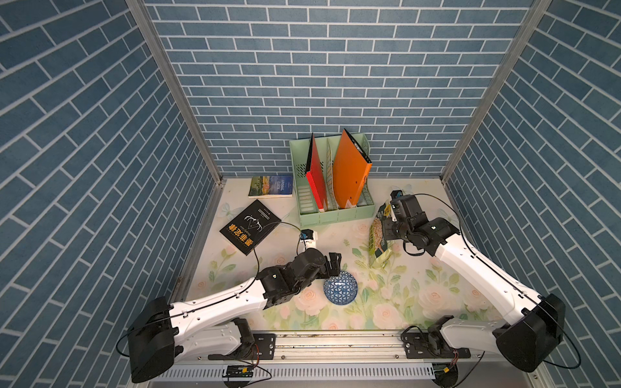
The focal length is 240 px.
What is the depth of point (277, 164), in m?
1.209
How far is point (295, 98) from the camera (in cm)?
94.2
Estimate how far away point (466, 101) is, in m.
0.960
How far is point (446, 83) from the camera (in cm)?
90.0
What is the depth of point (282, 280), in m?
0.570
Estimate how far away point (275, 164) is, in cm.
121.0
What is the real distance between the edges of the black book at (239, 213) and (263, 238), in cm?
14.8
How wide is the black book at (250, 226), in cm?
20.6
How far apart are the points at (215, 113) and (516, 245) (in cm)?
123.3
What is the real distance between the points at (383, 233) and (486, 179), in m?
0.569
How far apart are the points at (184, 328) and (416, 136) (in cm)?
107.2
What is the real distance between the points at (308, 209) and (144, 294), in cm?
66.0
